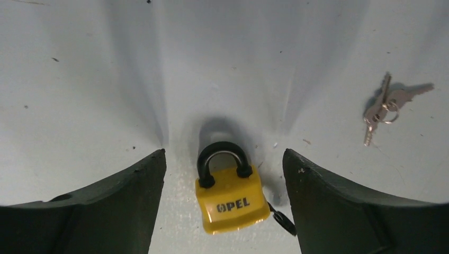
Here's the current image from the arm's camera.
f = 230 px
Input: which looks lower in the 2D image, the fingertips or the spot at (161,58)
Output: the fingertips
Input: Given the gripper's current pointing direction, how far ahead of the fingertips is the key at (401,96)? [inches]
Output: approximately 1.1 in
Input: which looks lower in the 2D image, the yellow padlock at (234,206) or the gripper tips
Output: the yellow padlock at (234,206)
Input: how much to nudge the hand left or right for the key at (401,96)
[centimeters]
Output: right by 11.5 cm
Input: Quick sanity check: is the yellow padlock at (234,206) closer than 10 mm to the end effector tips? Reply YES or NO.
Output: NO
